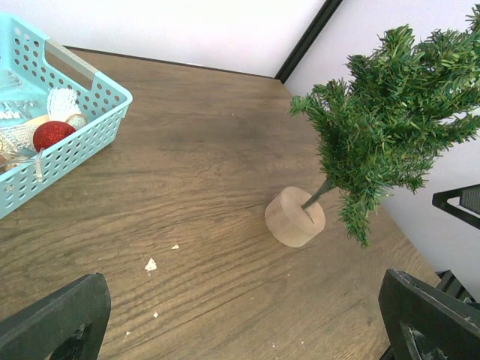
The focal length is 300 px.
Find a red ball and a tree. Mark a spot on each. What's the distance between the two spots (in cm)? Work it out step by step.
Red ball: pixel (52, 131), depth ≈ 33.5 cm
Tree: pixel (380, 124), depth ≈ 31.0 cm
Gap across the image ≈ 36.5 cm
Depth gap = 33.5 − 31.0 = 2.5 cm
Total distance = √(gap across the image² + depth gap²) = √(36.5² + 2.5²) = 36.6 cm
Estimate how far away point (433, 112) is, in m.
0.298
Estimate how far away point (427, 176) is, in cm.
71.8
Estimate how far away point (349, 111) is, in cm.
33.5
